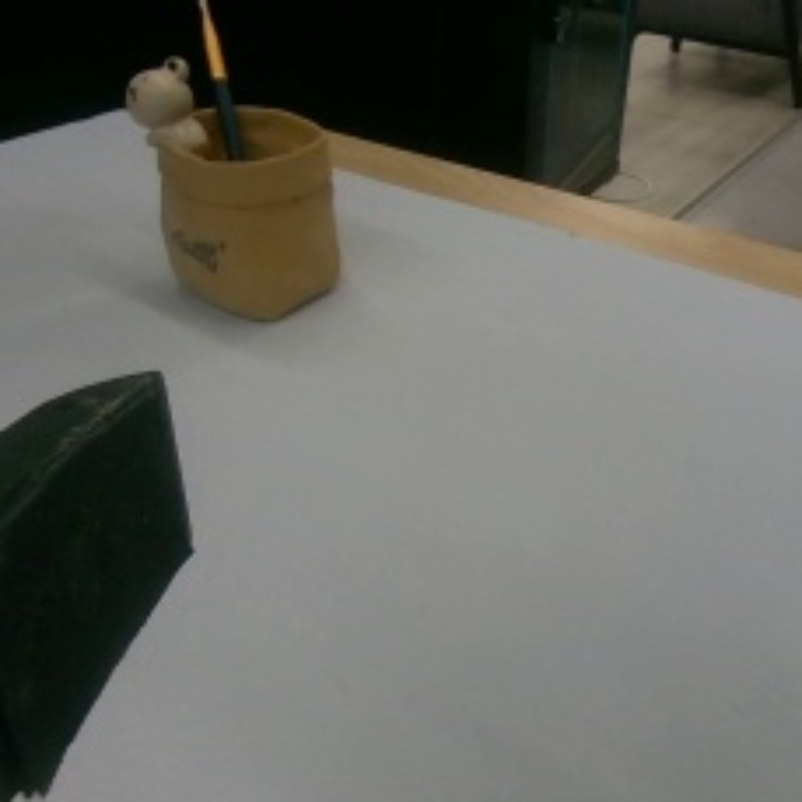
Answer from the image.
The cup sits 32.5 cm from the camera.
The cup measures 7.8 cm across.
